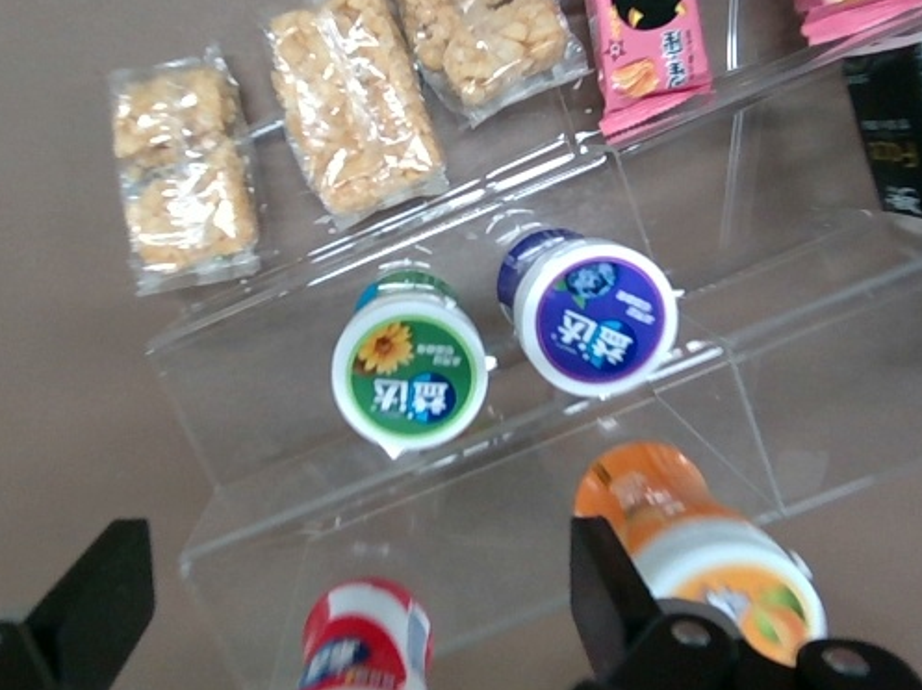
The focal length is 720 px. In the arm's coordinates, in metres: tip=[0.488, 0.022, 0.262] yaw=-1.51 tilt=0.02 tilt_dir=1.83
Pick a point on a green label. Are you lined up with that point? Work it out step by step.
Green label: pixel (414, 375)
Where the gripper would land: (390, 395)
Gap right in the picture ≈ 0.008 m
Gap up in the picture ≈ 0.007 m
Picture right, in the arm's axes = (cos(yaw), sin(yaw)) = (cos(-1.51), sin(-1.51)) = (0.061, -0.998)
Picture up, in the arm's axes = (-sin(yaw), cos(yaw)) = (0.998, 0.061)
Move = gap right × picture right + gap up × picture up = 0.008 × (0.061, -0.998) + 0.007 × (0.998, 0.061) = (0.007, -0.008) m
Goal = tip + move = (0.488, 0.022) + (0.007, -0.008) = (0.495, 0.014) m
Distance to move = √(0.007² + (-0.008)²) = 0.011 m
Lined up (within 0.02 m)? 0.011 < 0.02, so yes
